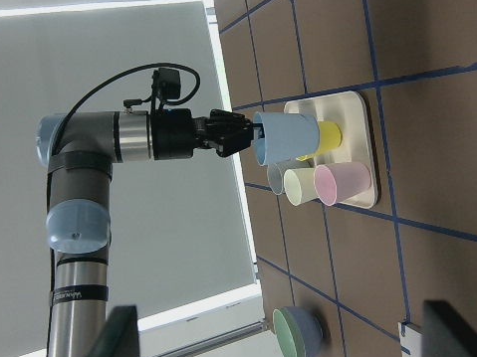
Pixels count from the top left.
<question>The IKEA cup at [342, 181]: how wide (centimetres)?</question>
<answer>I'd say 6.4 centimetres.</answer>
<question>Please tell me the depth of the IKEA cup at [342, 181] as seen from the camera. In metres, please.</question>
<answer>About 0.815 metres from the camera.</answer>
